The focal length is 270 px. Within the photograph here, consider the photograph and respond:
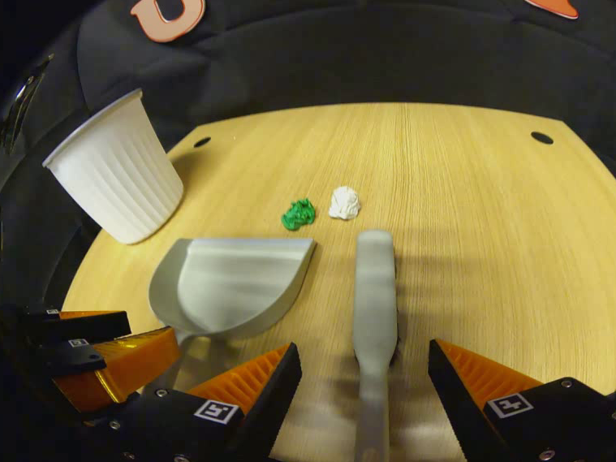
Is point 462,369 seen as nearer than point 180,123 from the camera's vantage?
Yes

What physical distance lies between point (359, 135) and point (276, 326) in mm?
372

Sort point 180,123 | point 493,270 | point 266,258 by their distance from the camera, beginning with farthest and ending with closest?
1. point 180,123
2. point 266,258
3. point 493,270

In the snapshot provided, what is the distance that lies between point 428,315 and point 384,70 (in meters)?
0.500

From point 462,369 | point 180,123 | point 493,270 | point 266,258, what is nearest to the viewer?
point 462,369

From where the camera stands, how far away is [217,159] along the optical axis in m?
0.509

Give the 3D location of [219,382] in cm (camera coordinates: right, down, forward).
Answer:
(-4.7, 8.1, 10.0)

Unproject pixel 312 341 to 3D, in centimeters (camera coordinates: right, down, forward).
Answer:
(0.0, 11.0, 21.2)

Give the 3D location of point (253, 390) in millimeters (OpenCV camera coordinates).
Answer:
(-28, 81, 95)

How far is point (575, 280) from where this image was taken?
152 millimetres

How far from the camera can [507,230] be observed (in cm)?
22.1

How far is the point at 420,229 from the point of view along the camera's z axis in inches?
10.21

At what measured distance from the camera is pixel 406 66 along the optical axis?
38.6cm

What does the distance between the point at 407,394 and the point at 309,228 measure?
223mm

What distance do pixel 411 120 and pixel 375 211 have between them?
27.2 cm

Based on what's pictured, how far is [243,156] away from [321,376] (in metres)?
0.446

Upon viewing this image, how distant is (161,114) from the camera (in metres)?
0.652

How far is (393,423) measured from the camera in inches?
5.56

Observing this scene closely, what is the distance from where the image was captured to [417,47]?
338mm

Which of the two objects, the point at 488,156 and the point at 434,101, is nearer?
the point at 488,156

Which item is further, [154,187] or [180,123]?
[180,123]

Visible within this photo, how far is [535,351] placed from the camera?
13.3cm

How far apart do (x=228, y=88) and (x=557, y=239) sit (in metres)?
0.720
